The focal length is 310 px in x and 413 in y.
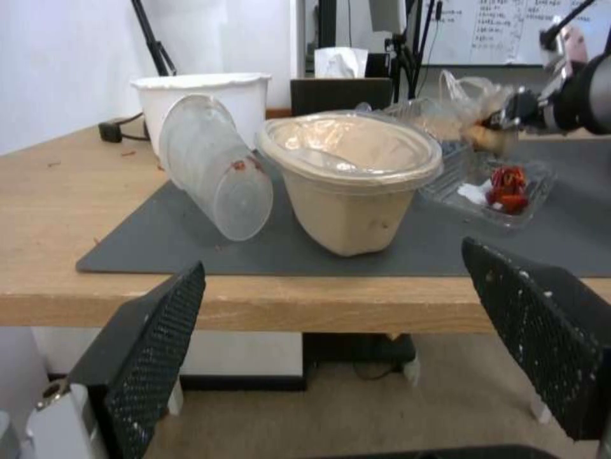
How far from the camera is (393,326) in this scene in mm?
247

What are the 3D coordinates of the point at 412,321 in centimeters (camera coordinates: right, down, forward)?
(8.6, 5.3, 24.5)

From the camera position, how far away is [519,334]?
8.8 cm

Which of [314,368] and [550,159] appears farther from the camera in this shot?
[314,368]

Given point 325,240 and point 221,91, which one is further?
point 221,91

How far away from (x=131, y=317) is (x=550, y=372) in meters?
0.110

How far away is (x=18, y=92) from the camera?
2.697 ft

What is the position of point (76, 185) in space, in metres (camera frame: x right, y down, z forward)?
(-0.323, -0.050, 0.432)

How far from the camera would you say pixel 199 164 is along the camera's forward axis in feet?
0.953

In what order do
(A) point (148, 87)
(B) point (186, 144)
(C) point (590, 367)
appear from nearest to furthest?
1. (C) point (590, 367)
2. (B) point (186, 144)
3. (A) point (148, 87)

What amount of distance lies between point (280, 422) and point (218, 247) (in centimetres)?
91.5

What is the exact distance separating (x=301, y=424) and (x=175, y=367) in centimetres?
108.1

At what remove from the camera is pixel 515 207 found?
13.03 inches

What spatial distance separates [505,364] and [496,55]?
191.9 centimetres

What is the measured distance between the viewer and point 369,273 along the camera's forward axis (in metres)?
0.265

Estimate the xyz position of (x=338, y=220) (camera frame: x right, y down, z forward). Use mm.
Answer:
(28, -7, 257)

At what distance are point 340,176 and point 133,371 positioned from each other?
0.557 ft

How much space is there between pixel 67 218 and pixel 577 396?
438mm

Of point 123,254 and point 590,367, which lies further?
point 123,254

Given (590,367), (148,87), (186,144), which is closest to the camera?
(590,367)

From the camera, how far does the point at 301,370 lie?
1154mm

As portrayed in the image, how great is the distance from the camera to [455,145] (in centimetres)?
48.0

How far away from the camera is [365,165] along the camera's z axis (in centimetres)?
33.5
